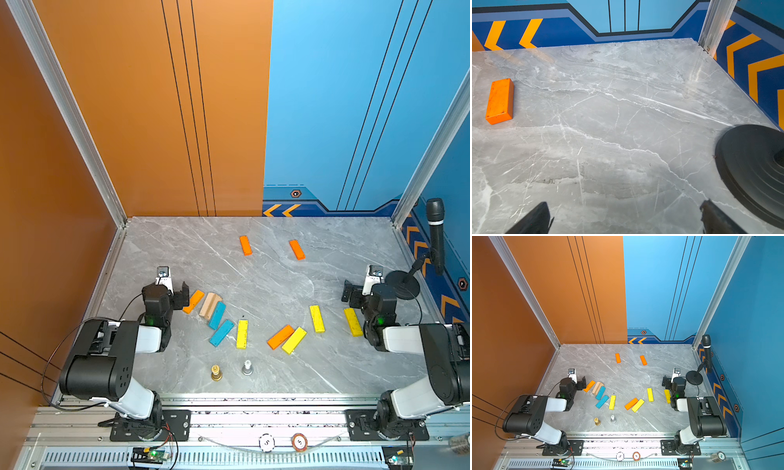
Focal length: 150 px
The microphone stand seen at (x=767, y=178) sits on which side of the fingers, left or right? Answer in JSON. -> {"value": "right"}
how far away is the microphone stand seen at (x=767, y=178) from the camera in this shot
In mm, please. Answer in JSON. -> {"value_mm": 159}
